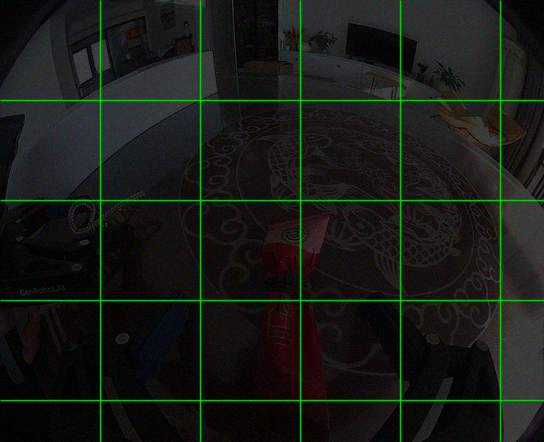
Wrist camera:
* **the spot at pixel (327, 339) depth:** 3.7 inches
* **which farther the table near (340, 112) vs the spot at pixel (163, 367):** The table near (340, 112)
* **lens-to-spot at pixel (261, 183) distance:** 6.4 inches
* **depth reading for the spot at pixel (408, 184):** 6.6 inches
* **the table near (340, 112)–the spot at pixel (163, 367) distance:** 13.6 inches
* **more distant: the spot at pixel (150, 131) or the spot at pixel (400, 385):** The spot at pixel (150, 131)
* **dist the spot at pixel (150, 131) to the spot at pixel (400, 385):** 15.1 inches
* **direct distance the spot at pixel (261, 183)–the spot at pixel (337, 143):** 4.1 inches
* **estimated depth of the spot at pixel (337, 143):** 8.0 inches
